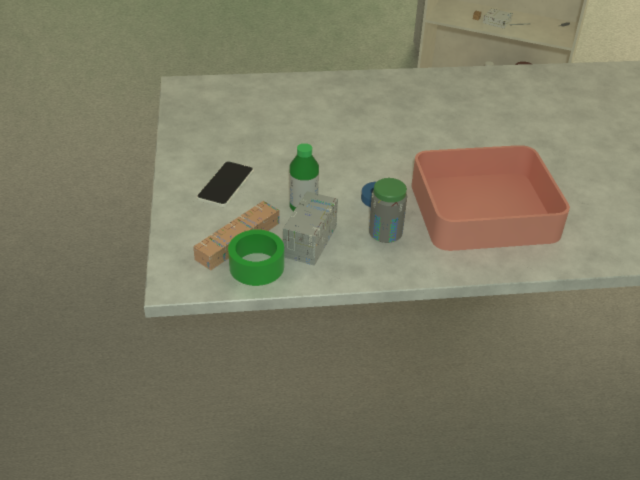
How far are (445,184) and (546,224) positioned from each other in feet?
0.830

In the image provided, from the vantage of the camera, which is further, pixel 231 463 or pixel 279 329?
pixel 279 329

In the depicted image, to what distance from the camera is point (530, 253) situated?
4.978 ft

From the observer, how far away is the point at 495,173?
170.5 centimetres

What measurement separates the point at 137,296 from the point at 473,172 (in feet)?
4.256

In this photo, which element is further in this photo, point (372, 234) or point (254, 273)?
point (372, 234)

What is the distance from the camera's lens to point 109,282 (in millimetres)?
2593

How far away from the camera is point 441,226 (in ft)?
4.880

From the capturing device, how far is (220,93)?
1940 mm

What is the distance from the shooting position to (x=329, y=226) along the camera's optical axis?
1.507m

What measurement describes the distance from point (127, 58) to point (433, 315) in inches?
82.37

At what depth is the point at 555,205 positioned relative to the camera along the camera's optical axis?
1.568 meters

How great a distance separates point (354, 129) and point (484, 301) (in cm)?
98.2

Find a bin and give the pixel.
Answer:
[488,195]

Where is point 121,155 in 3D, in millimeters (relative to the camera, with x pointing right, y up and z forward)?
(-792, 337, 3143)

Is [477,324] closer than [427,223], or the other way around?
[427,223]

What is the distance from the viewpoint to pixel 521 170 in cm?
170.3

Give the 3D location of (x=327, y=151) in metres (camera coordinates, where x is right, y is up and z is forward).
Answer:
(0.017, 0.198, 1.762)

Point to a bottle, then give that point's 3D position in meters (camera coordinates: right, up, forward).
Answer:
(302, 175), at (-0.034, 0.125, 1.527)
